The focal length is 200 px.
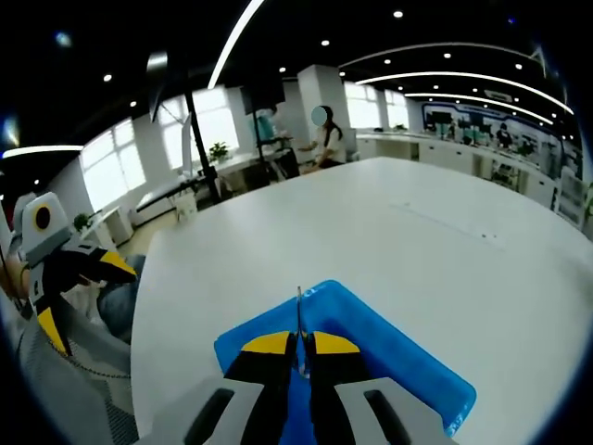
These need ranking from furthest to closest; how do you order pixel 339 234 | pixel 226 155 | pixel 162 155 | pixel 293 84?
pixel 293 84 > pixel 162 155 > pixel 226 155 > pixel 339 234

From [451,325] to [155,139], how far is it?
4.577m

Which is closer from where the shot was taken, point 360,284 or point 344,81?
point 360,284

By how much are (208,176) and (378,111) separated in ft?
18.995

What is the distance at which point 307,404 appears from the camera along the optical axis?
0.117 m

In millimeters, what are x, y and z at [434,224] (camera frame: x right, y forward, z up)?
(265, 317, 25)

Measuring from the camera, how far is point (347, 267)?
267 millimetres

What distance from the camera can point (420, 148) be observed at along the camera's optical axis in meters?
2.018

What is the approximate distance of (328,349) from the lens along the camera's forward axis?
0.264 ft

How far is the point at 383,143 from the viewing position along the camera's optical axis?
261.0 cm

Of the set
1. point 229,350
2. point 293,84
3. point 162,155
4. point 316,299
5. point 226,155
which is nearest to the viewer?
point 229,350

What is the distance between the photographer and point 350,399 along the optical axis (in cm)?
4.4

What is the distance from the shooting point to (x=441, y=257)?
0.240 metres

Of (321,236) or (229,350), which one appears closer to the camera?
(229,350)

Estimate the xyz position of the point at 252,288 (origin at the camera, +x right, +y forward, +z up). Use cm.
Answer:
(-6.4, 25.9, -7.1)

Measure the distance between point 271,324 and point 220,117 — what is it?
444.6 cm

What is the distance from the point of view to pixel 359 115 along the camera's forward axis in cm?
433.0

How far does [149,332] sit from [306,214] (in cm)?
38.5

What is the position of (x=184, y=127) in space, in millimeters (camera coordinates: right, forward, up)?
(-489, 636, 472)

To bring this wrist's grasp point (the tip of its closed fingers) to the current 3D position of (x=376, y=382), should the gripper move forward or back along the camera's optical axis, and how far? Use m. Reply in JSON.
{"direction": "back", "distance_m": 0.075}

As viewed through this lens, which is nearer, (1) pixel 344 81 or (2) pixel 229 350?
(2) pixel 229 350

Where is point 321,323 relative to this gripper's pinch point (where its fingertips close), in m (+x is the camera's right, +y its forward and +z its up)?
(0.019, 0.060, -0.025)

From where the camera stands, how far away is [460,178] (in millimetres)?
550

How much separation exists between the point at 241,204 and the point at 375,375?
56.6cm

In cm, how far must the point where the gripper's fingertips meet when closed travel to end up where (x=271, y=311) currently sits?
4.0

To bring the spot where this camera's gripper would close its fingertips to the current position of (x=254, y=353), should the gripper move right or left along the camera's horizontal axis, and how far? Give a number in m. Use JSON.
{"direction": "left", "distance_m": 0.023}

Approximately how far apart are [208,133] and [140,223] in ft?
8.022
